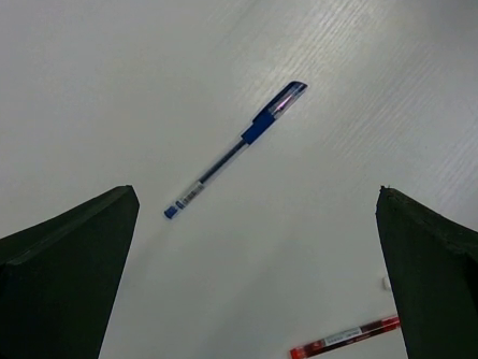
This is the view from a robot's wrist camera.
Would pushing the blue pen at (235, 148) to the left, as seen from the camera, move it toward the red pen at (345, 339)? No
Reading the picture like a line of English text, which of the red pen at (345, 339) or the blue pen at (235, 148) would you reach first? The blue pen
